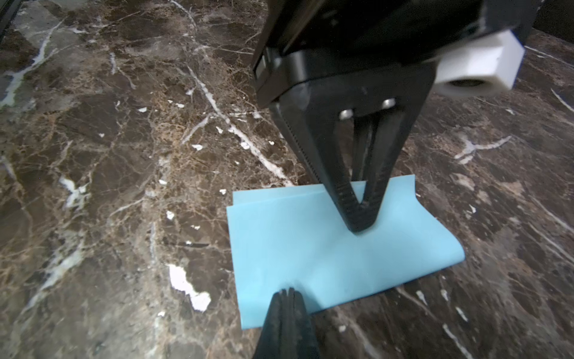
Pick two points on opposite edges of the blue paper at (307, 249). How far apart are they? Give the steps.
Real size ≈ 12.9 cm
Endpoints: (232, 261), (446, 229)
Size in the image = √((446 - 232)² + (261 - 229)²) = 216 px
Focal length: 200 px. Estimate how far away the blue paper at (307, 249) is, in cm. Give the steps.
Depth = focal length × real size / size in the image = 200 × 12.9 / 216 = 11.9 cm
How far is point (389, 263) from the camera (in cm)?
11.2
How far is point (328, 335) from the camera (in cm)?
9.5
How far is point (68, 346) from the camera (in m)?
0.09
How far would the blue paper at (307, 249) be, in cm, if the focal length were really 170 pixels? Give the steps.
Depth = focal length × real size / size in the image = 170 × 12.9 / 216 = 10.2 cm
